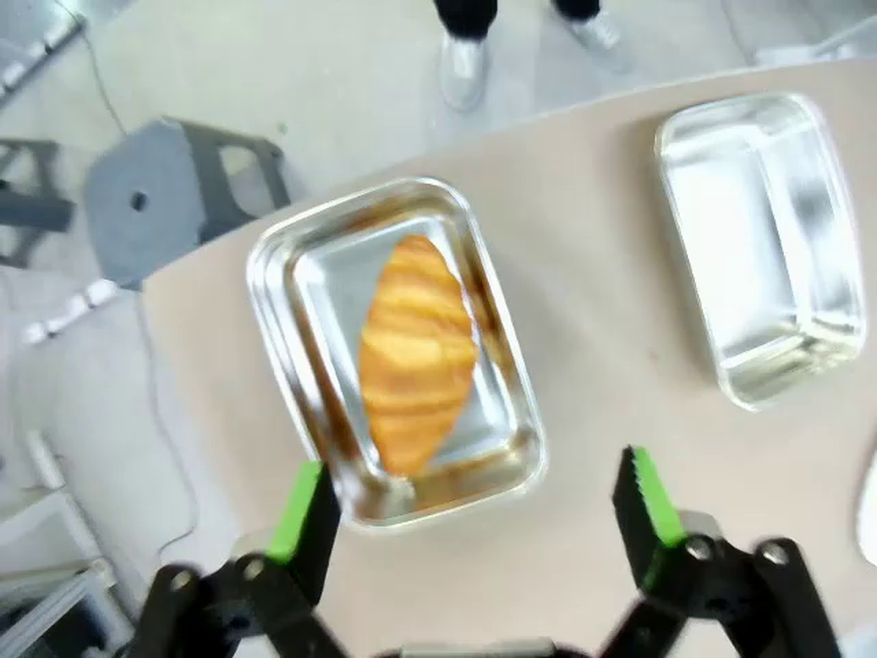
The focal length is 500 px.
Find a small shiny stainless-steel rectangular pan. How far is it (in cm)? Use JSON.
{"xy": [315, 266], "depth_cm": 30.9}
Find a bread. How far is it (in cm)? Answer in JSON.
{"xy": [418, 352], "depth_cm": 26.8}
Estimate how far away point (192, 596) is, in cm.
9.1
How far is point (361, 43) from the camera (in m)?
1.145
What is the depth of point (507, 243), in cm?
30.6
